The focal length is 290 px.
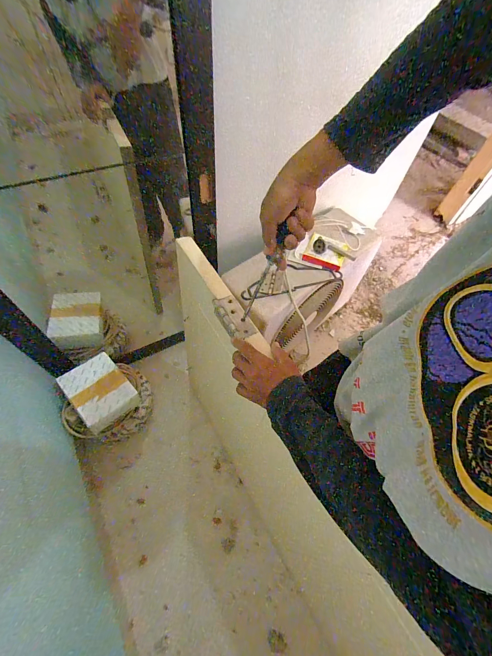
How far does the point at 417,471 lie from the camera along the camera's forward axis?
24.0 cm

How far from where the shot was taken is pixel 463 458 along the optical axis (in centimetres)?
21.1

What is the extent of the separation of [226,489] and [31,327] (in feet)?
3.12

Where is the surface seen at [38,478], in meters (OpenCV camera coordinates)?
(-0.664, 0.480, 0.924)

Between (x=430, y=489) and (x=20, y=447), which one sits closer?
(x=430, y=489)

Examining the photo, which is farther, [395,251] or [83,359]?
[395,251]

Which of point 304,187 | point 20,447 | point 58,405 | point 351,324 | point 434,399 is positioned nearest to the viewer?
point 434,399

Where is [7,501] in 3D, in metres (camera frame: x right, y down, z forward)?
(-0.694, 0.504, 0.841)

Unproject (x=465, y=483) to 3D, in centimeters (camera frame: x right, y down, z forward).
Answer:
(15.3, 10.8, 20.1)

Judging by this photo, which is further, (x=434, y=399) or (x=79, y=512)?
(x=79, y=512)

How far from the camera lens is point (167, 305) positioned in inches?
58.01

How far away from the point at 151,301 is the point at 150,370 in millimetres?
364

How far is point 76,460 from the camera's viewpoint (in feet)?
3.28

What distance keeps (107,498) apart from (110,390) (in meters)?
0.38

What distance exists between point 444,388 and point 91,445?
1.15 metres

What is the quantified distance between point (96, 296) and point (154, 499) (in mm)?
857

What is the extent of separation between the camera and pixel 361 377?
33.5 centimetres

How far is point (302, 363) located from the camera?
4.313ft

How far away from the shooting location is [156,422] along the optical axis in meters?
1.17

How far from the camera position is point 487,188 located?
171.3cm

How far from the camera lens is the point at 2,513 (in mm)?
816

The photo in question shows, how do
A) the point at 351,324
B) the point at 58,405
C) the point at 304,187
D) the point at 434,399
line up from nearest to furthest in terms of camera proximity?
the point at 434,399 < the point at 304,187 < the point at 58,405 < the point at 351,324

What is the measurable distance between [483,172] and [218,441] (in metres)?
2.13
